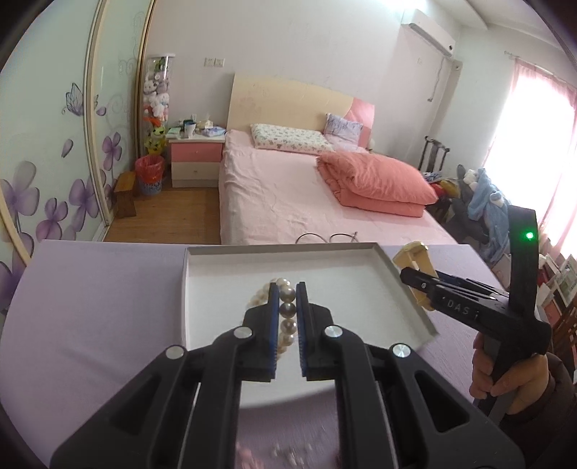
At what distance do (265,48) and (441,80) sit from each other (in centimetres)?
232.6

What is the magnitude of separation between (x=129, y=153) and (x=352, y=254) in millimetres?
2016

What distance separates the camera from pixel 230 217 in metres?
0.97

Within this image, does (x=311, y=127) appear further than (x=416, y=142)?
No

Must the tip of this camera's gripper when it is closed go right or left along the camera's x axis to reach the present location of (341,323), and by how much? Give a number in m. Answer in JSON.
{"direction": "right", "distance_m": 0.075}

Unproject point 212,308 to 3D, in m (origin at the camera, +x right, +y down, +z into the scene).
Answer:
(-0.095, 0.092, 0.258)

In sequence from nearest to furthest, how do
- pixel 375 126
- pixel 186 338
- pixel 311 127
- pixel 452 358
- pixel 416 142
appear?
pixel 186 338
pixel 452 358
pixel 311 127
pixel 375 126
pixel 416 142

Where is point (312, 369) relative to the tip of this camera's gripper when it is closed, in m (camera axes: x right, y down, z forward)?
(0.008, 0.009, -0.068)

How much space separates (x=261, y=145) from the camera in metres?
1.57

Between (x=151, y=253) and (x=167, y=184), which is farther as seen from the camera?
(x=167, y=184)

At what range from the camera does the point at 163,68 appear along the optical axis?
3.852 ft

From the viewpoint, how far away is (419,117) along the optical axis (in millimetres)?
2200

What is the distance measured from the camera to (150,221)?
1372mm

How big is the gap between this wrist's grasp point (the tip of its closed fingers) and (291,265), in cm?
21.5

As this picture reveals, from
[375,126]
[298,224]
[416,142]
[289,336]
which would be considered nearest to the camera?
[289,336]

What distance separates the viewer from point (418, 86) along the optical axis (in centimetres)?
190.6

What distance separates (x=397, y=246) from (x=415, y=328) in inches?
8.97

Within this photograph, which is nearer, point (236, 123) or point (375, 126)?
point (236, 123)

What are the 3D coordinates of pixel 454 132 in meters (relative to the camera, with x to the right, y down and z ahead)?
(2.117, -1.300, 1.981)

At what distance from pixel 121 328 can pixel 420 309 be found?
41.7 centimetres

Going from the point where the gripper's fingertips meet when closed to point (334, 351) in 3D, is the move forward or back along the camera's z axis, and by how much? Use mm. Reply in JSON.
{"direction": "back", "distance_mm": 62}

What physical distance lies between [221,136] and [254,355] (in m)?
1.89

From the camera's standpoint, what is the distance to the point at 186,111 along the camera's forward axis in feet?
5.33

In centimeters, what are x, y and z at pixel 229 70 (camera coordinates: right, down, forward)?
(-51.5, -144.7, 149.7)

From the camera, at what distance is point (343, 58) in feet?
5.28

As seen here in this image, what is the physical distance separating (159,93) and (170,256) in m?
1.78

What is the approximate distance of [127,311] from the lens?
0.22 m
